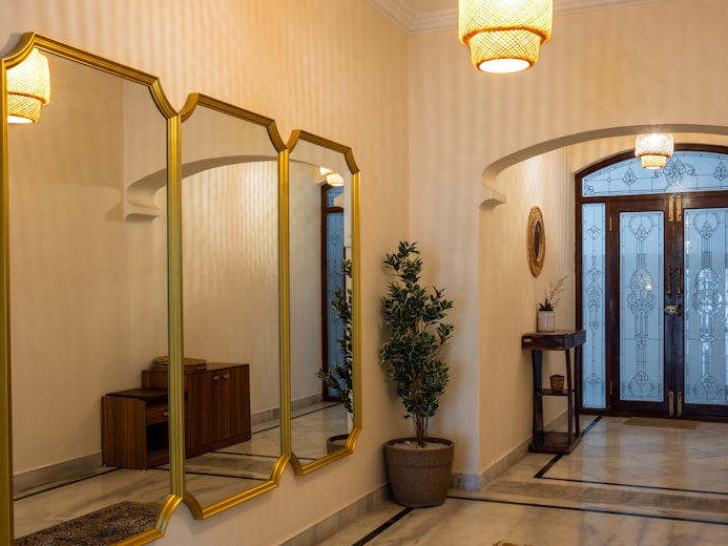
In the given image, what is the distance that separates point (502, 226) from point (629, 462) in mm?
2170

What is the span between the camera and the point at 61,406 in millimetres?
3012

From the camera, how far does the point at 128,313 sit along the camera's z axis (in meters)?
3.34

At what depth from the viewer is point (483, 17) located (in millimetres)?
3497

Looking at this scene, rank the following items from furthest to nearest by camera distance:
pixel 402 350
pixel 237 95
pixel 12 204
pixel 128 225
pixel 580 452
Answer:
pixel 580 452 → pixel 402 350 → pixel 237 95 → pixel 128 225 → pixel 12 204

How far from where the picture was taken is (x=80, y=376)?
122 inches

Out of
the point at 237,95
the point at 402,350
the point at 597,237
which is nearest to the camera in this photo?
the point at 237,95

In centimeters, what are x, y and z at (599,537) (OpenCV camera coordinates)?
(135, 151, 478)

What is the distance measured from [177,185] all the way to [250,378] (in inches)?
42.3

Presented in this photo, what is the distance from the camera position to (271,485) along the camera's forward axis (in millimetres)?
4301

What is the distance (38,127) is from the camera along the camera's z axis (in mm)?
2911

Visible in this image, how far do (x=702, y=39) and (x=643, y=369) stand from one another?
443 centimetres

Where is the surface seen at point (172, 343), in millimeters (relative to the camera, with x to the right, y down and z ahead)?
(-800, 297, 3610)

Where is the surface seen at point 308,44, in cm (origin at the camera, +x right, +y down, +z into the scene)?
(-31, -129, 479)

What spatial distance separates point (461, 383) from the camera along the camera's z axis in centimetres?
593

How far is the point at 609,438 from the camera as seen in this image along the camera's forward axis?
7.71 meters

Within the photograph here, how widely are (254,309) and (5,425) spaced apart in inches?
61.9

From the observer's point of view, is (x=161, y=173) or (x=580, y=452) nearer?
(x=161, y=173)

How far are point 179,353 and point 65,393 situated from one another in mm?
666

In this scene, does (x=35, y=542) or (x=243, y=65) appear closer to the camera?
(x=35, y=542)

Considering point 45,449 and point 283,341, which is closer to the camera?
point 45,449

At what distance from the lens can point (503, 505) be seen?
5494mm

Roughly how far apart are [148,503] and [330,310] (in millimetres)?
1728
